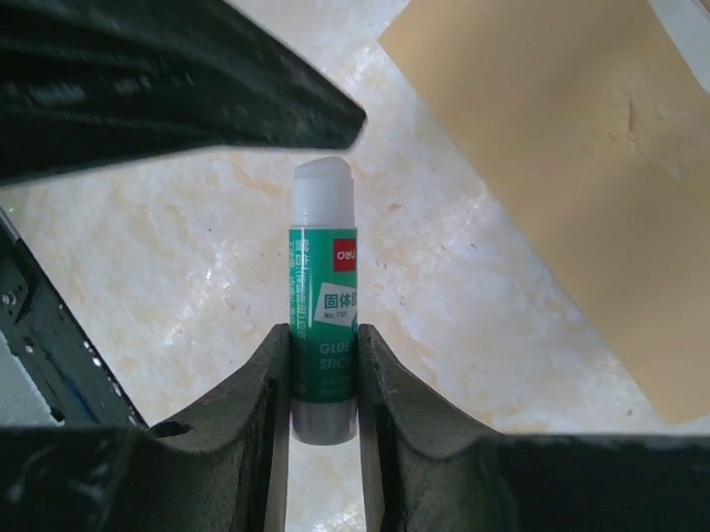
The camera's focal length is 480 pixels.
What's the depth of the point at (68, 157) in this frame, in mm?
87 millimetres from the camera.

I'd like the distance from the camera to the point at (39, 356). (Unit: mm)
467 millimetres.

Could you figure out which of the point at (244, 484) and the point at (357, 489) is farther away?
The point at (357, 489) sits farther back.

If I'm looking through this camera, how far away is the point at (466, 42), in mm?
That's 215 millimetres.

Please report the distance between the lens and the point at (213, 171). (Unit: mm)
306 millimetres or so.

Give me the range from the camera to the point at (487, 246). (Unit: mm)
Close to 231 millimetres.

